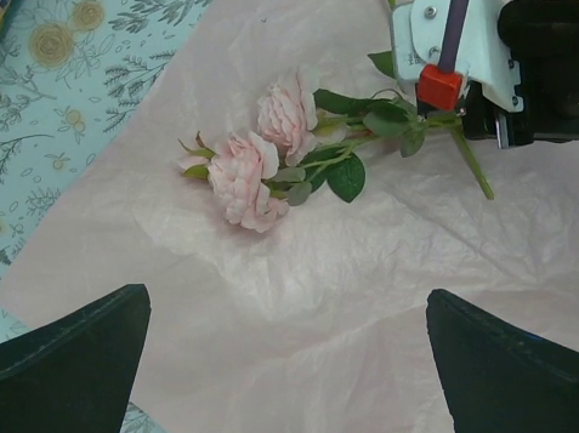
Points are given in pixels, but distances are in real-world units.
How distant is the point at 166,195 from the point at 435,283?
23.1 cm

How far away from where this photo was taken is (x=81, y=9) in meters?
0.411

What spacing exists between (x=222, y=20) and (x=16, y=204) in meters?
0.236

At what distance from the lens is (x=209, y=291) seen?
384mm

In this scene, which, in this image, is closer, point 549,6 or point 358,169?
point 549,6

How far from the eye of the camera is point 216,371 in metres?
0.377

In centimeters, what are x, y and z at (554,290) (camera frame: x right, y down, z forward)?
(21.3, 5.9, 37.7)

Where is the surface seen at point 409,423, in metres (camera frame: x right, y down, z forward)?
(0.086, 0.149, 0.334)

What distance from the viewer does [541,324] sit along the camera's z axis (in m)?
0.362

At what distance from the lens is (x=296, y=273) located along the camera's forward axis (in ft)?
1.271

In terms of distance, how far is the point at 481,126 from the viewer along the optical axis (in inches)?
10.82

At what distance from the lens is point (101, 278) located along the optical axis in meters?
0.380

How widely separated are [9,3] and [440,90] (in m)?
0.357

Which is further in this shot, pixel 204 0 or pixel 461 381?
pixel 204 0

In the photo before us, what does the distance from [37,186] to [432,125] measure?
336 mm

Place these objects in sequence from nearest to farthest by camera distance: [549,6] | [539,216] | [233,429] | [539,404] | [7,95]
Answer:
[539,404], [549,6], [233,429], [539,216], [7,95]

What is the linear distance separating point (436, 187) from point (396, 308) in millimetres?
104

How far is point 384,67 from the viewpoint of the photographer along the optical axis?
384 millimetres

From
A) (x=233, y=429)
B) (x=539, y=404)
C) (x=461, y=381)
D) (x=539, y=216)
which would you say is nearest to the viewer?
(x=539, y=404)

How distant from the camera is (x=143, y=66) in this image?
0.407m

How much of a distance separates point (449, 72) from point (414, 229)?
18.4 cm

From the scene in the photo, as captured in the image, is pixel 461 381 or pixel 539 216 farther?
pixel 539 216

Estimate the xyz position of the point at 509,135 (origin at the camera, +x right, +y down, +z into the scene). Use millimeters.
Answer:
(125, -46, 272)
